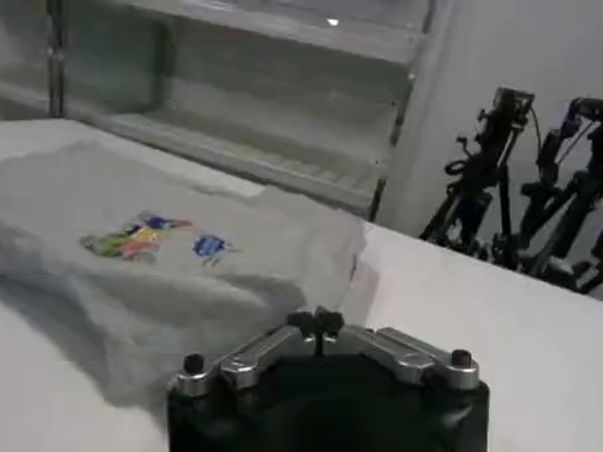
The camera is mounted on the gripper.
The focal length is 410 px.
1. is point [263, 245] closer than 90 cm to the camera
Yes
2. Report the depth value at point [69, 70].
127.1 cm
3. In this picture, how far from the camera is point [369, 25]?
130.5 cm
